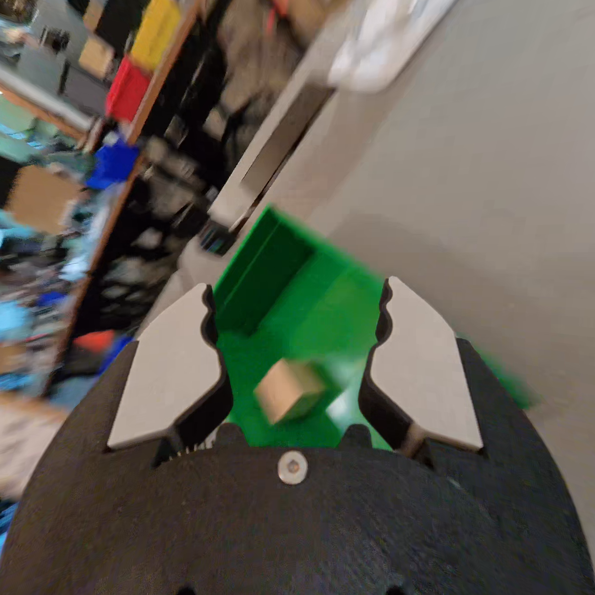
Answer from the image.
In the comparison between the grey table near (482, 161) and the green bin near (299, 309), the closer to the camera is the grey table.
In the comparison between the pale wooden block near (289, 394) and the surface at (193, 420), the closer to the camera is the surface at (193, 420).
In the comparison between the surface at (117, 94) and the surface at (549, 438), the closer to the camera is the surface at (549, 438).
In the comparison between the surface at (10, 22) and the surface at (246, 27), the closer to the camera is the surface at (246, 27).
